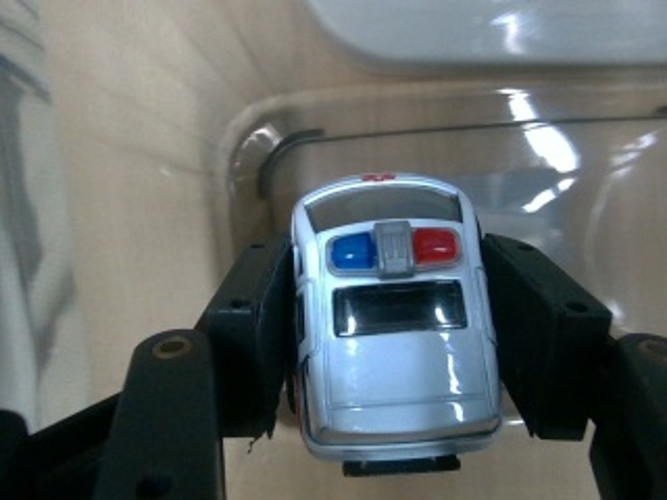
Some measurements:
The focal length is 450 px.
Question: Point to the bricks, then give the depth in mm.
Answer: not in this picture

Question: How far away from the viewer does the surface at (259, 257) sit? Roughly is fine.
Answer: 93 mm

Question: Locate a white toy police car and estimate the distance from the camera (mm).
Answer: (397, 313), 85 mm

